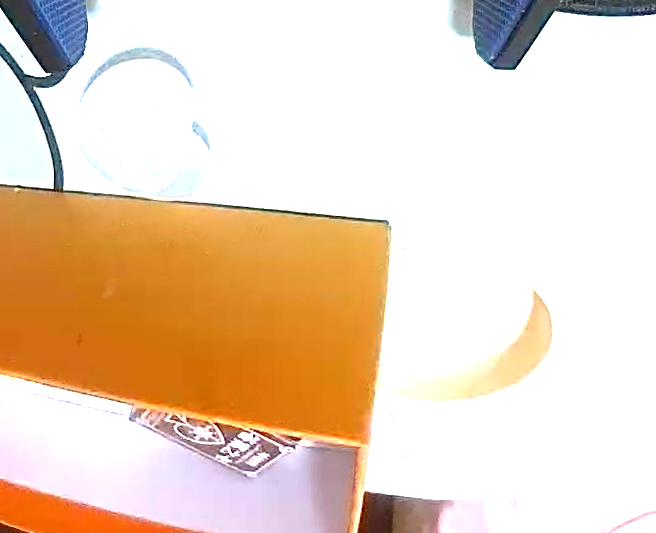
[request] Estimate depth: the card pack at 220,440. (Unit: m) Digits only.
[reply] 0.218
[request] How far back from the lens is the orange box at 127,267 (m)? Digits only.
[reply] 0.150
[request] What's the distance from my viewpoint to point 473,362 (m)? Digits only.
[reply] 0.221
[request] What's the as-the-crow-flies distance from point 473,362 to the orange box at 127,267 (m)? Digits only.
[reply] 0.130
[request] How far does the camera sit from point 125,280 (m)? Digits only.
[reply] 0.147
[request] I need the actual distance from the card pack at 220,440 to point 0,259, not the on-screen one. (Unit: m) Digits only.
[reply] 0.105
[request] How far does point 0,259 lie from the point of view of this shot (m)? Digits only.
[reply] 0.150
